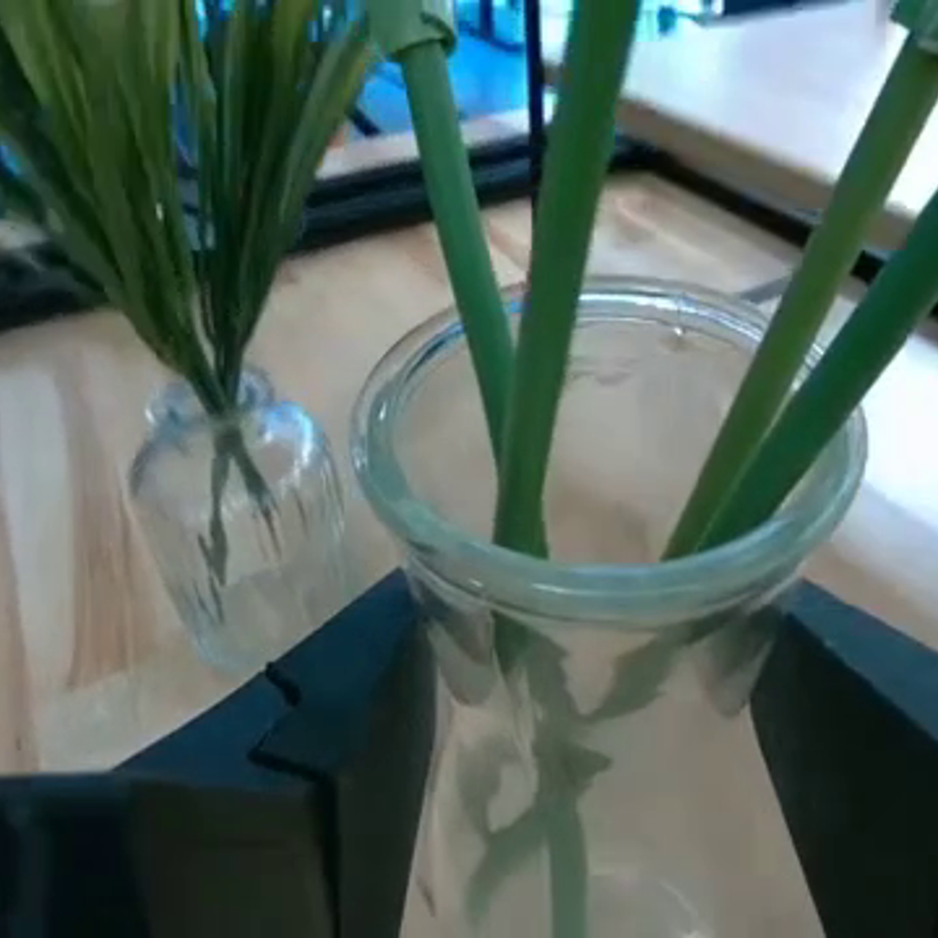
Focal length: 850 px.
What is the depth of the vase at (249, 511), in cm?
26.2
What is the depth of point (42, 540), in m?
0.337
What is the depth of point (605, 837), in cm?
10.6
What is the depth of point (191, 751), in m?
0.062
